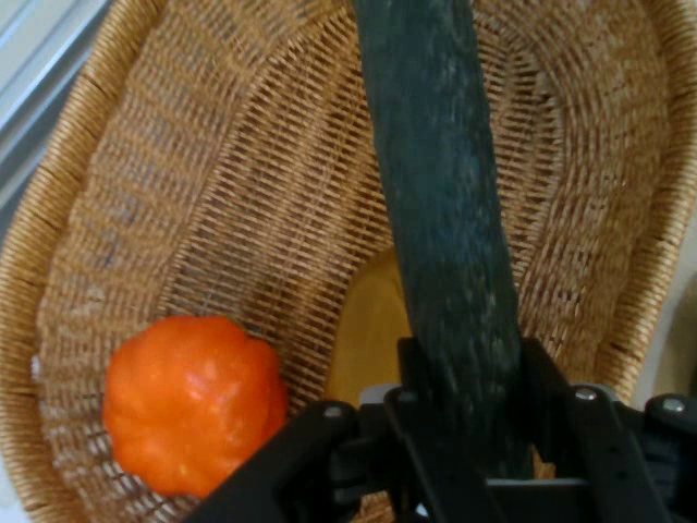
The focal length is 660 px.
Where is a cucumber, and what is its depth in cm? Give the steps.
Pixel: (441, 217)
Opposite edges: (397, 246), (503, 228)
Apparent span = sqrt((503 - 397)^2 + (246 - 228)^2) = 108 px
True span ≈ 2.7 cm
Depth = focal length * true span / apparent span = 660 * 2.7 / 108 = 16.5 cm
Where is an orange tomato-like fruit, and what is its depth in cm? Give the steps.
Pixel: (191, 399)
Opposite edges: (118, 462), (256, 338)
Apparent span = sqrt((256 - 118)^2 + (462 - 338)^2) = 186 px
True span ≈ 7.8 cm
Depth = focal length * true span / apparent span = 660 * 7.8 / 186 = 27.7 cm
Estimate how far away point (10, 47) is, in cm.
39.6
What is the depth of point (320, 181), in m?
0.350
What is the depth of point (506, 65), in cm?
34.3
